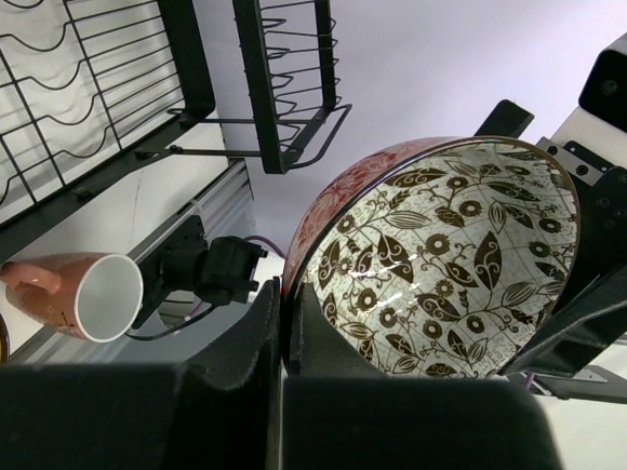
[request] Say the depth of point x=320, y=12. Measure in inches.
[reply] Around 18.7 inches.
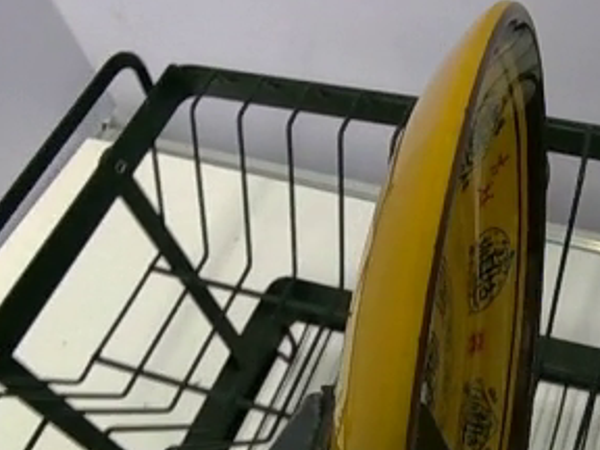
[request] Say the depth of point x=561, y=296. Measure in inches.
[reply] Around 21.4 inches.
